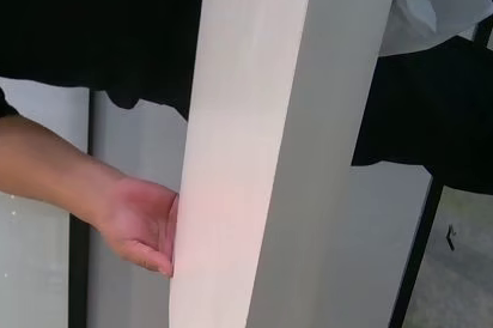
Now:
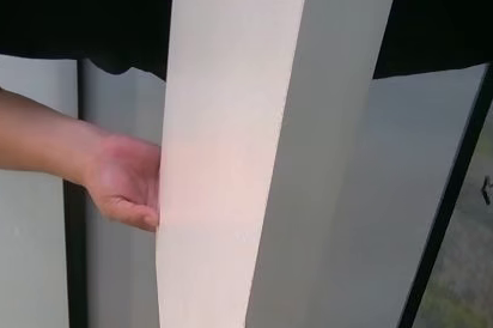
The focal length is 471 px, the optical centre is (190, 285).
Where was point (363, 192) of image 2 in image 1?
[341, 238]
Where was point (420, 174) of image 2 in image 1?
[392, 222]
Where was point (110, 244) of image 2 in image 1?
[110, 282]
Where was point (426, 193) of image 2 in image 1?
[398, 240]
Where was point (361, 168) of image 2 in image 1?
[340, 216]
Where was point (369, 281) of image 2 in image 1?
[349, 321]
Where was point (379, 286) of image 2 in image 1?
[359, 325]
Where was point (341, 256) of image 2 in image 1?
[323, 297]
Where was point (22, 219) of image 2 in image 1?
[29, 257]
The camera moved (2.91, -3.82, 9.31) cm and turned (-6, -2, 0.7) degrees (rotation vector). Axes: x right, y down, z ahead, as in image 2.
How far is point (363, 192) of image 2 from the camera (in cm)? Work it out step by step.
Match in image 1: (341, 238)
Lens distortion: small
Corrected for the turn = (341, 238) rotated by (6, 2, -0.7) degrees = (361, 185)
Parallax in y = 185 - 192 = -7 px, too small to triangulate
Depth by eye ~ 126.9 cm
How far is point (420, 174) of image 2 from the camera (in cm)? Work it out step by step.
Match in image 1: (392, 222)
Lens distortion: small
Corrected for the turn = (392, 222) rotated by (6, 2, -0.7) degrees = (415, 167)
Parallax in y = 167 - 174 = -7 px, too small to triangulate
Depth by eye ~ 125.9 cm
